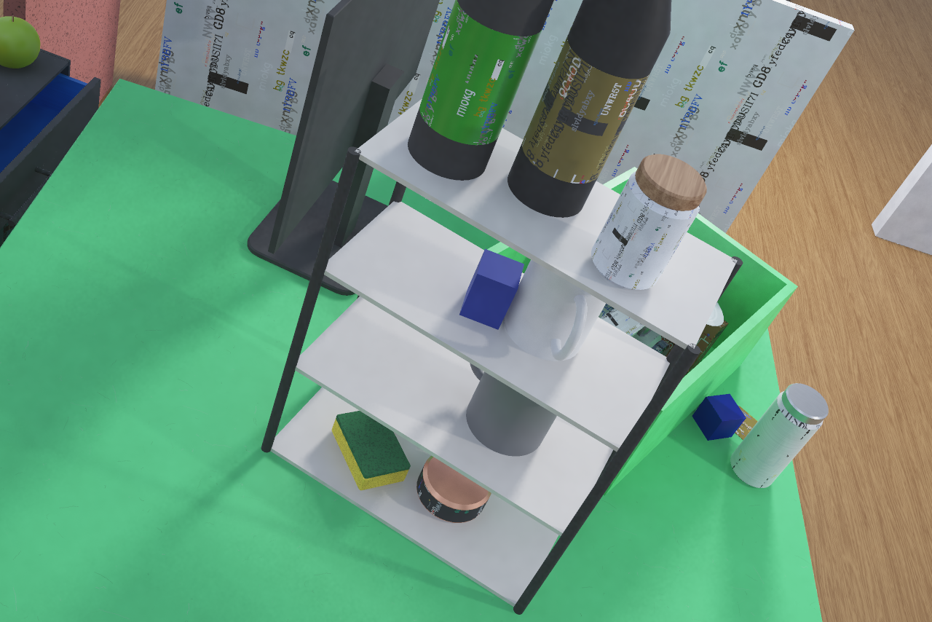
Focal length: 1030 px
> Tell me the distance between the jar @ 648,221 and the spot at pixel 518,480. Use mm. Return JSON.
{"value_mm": 361}
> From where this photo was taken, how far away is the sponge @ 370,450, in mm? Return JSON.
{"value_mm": 1189}
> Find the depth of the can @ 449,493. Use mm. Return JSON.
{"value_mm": 1175}
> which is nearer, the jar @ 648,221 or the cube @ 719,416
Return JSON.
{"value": "jar"}
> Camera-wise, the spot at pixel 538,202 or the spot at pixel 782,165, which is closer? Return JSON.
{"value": "spot at pixel 538,202"}
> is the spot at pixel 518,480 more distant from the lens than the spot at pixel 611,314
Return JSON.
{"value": false}
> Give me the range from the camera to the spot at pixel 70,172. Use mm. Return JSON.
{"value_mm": 1415}
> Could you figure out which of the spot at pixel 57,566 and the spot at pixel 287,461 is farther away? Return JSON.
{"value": "spot at pixel 287,461"}
